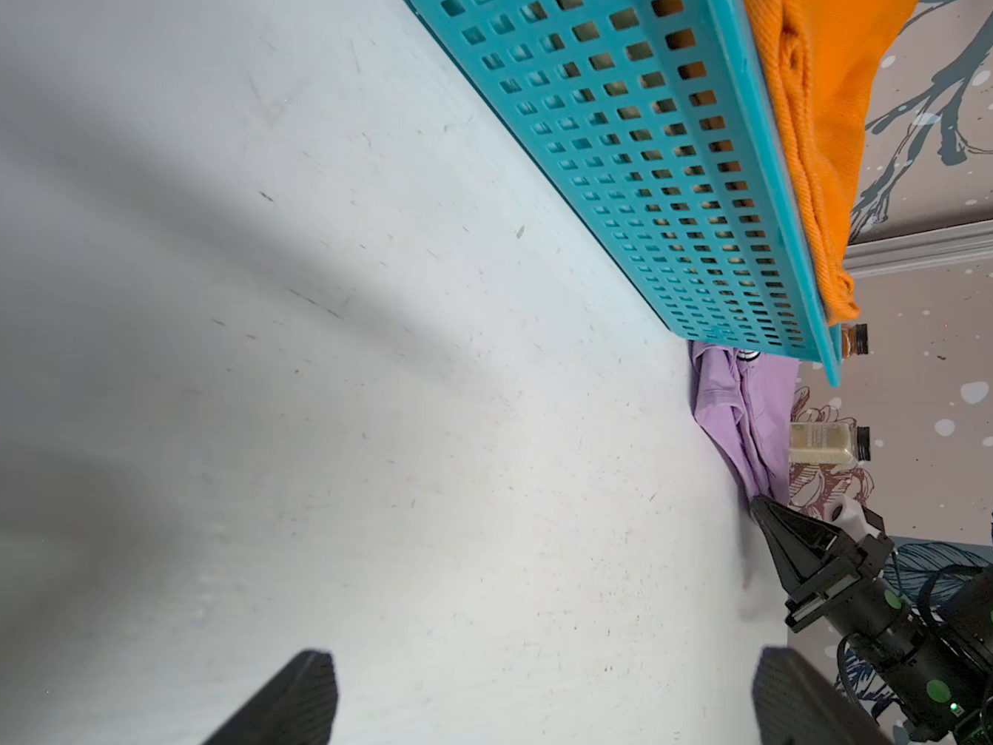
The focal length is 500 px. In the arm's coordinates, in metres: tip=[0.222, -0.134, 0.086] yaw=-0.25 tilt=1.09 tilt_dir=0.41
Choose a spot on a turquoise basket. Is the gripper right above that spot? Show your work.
Turquoise basket: at (604, 46)
Spot straight below the gripper: (321, 601)
Error right in the picture ≈ 0.043 m
Error up in the picture ≈ 0.154 m
Picture right, in the arm's axes = (cos(yaw), sin(yaw)) = (cos(-0.25), sin(-0.25)) = (0.969, -0.247)
Picture up, in the arm's axes = (-sin(yaw), cos(yaw)) = (0.247, 0.969)
Move = error right · picture right + error up · picture up = 0.043 · (0.969, -0.247) + 0.154 · (0.247, 0.969) = (0.080, 0.139) m
New position = tip + move = (0.222, -0.134) + (0.080, 0.139) = (0.302, 0.005) m
Distance to move = √(0.080² + 0.139²) = 0.160 m
Lined up (within 0.02 m)? 0.160 ≥ 0.02, so no
